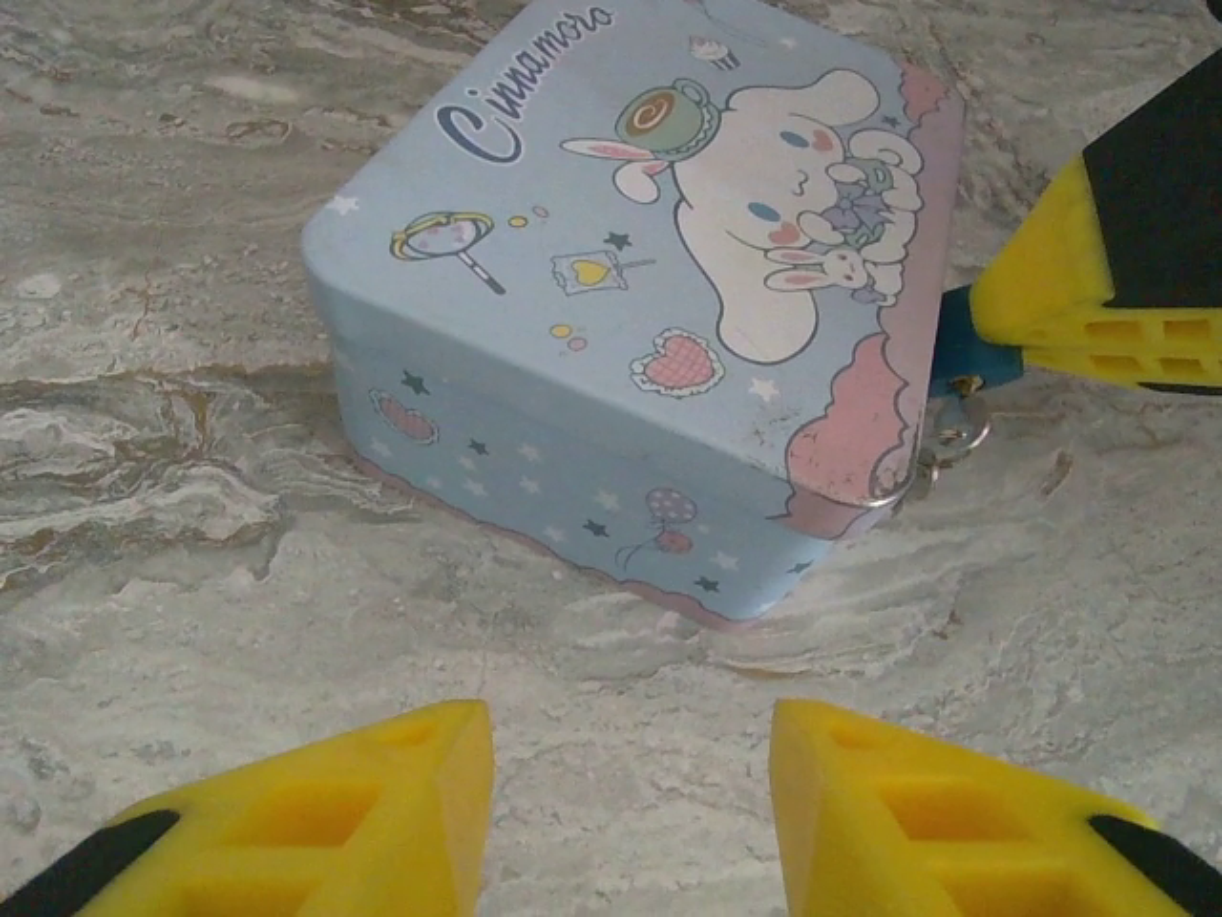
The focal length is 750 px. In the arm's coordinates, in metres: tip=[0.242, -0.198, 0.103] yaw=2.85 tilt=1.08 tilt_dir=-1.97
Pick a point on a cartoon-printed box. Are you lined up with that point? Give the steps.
Cartoon-printed box: at (631, 285)
Going straight down, the gripper lands at: (548, 847)
Gap right in the picture ≈ 0.001 m
Gap up in the picture ≈ 0.094 m
Picture right, in the arm's axes = (cos(yaw), sin(yaw)) = (cos(2.85), sin(2.85)) = (-0.958, 0.287)
Picture up, in the arm's axes = (-sin(yaw), cos(yaw)) = (-0.287, -0.958)
Move = gap right × picture right + gap up × picture up = 0.001 × (-0.958, 0.287) + 0.094 × (-0.287, -0.958) = (-0.028, -0.090) m
Goal = tip + move = (0.242, -0.198) + (-0.028, -0.090) = (0.214, -0.288) m
Length of the move = √((-0.028)² + (-0.090)²) = 0.094 m
Lined up (within 0.02 m)? 0.094 ≥ 0.02, so no
